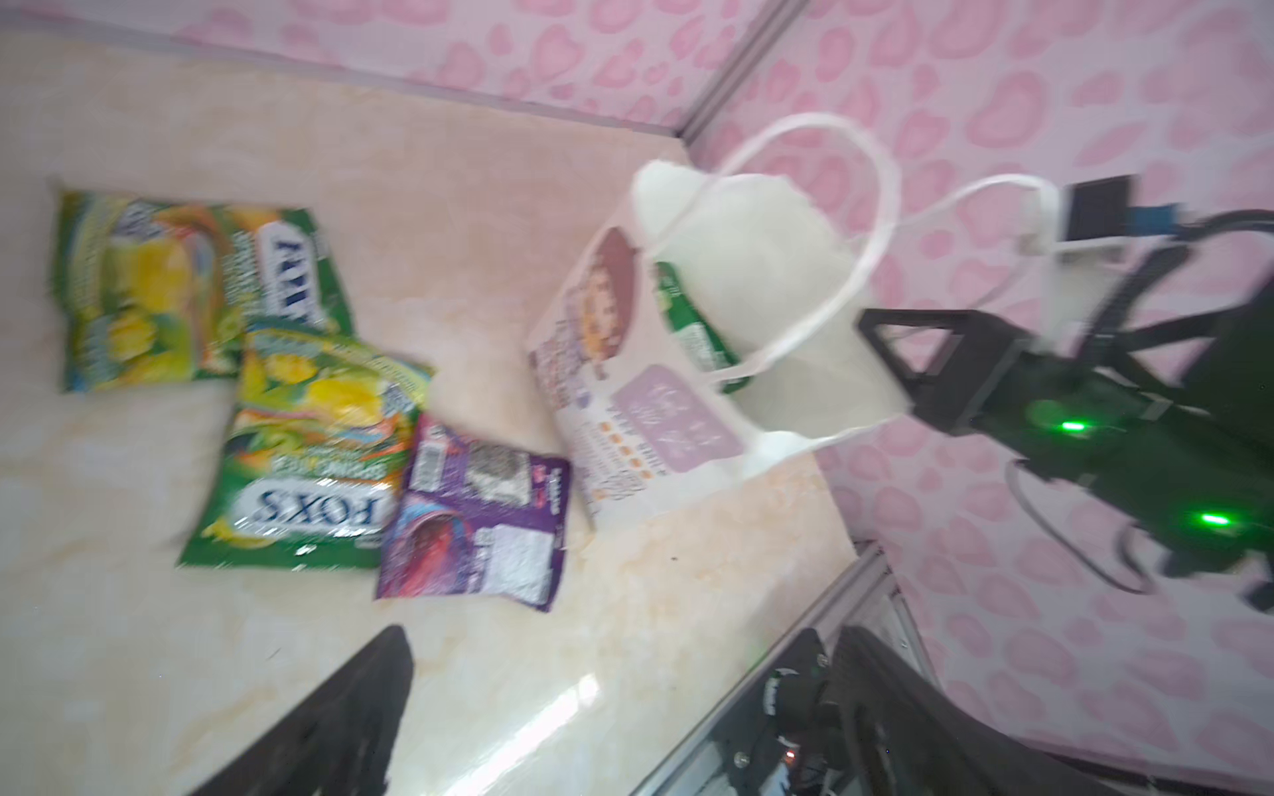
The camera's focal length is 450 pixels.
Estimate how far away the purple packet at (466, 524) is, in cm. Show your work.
Actual size ≈ 14.8 cm
Edges: (399, 505), (564, 552)
Size in pixels = sqrt((564 - 399)^2 + (552 - 505)^2) = 172 px
Distance from the camera = focal length * actual size / size in pixels = 450 * 14.8 / 172 = 38.7 cm
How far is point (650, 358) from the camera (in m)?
0.29
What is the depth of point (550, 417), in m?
0.47
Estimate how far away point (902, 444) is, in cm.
66.6
